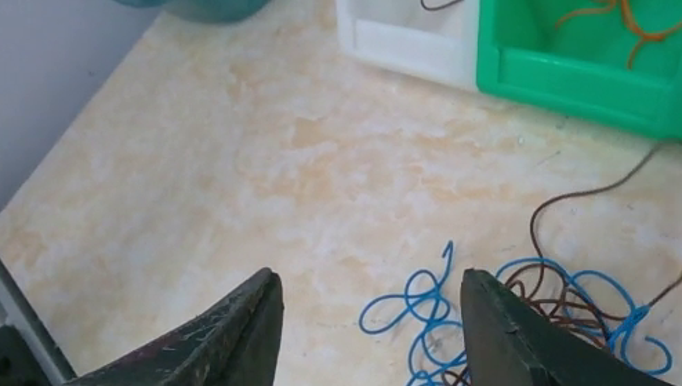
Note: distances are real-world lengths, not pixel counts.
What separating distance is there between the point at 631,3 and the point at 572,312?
19.1 centimetres

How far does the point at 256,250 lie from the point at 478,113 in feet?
0.579

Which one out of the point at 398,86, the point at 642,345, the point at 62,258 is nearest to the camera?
the point at 642,345

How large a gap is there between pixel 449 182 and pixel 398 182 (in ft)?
0.119

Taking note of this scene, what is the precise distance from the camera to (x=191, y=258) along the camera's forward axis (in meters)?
0.450

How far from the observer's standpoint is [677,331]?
251 mm

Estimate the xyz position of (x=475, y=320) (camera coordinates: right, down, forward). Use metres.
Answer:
(0.030, 0.028, 0.128)

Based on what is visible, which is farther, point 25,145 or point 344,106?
point 25,145

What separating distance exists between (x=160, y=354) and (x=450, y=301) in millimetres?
245

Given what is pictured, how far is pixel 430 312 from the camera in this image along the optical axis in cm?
32.2

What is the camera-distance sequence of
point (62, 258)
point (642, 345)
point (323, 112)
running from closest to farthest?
point (642, 345) → point (323, 112) → point (62, 258)

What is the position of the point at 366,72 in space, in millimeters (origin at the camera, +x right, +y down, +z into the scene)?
(20, -90, 446)

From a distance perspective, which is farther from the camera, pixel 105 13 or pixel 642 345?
pixel 105 13

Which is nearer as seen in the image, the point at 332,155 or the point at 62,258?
the point at 332,155

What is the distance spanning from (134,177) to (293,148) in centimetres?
17.7

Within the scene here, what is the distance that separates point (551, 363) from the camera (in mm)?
84

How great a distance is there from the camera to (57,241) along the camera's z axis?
56.2 cm

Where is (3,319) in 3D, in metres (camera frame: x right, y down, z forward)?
(-0.293, 0.110, 0.542)

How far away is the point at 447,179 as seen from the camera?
1.177 feet

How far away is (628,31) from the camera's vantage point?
1.094 feet

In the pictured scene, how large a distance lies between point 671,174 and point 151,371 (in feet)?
0.916

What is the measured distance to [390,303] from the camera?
33.8cm

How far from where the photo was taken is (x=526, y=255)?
0.307m
